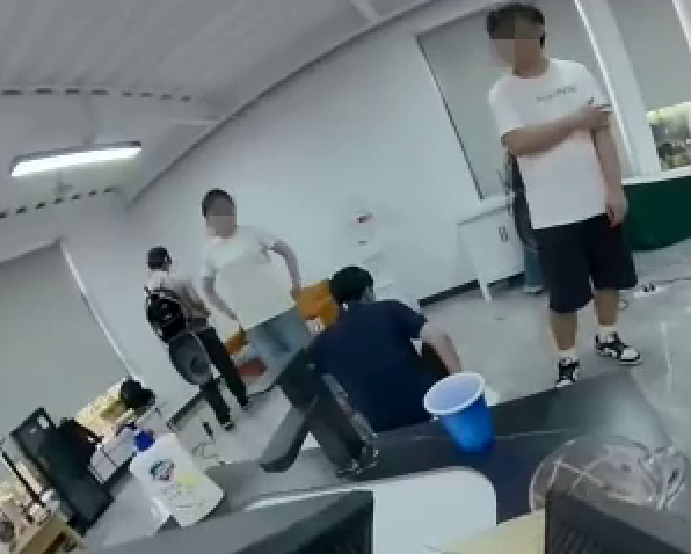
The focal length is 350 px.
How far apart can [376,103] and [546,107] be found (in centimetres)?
236.1

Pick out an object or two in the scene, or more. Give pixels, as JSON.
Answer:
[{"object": "cup", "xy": [620, 478]}]

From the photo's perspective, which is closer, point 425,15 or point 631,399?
point 631,399

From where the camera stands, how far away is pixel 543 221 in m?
1.245

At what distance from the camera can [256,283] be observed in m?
2.215

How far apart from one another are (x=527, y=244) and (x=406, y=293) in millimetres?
1357

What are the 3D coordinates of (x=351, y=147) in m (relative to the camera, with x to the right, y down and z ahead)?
(0.021, -1.252, 3.410)

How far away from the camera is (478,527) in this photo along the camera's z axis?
252 millimetres

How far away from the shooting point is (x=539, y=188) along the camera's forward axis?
1.226m

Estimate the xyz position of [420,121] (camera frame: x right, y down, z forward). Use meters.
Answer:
(0.634, -1.461, 3.138)

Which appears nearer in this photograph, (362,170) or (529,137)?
(529,137)

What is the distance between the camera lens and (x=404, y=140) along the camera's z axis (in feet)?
10.598

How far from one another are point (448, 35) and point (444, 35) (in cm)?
4.3

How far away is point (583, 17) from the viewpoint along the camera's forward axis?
2441mm

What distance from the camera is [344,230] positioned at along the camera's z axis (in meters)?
3.635

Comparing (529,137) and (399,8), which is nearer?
(529,137)

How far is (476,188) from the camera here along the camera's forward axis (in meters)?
3.144

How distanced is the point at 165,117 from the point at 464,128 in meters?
2.682
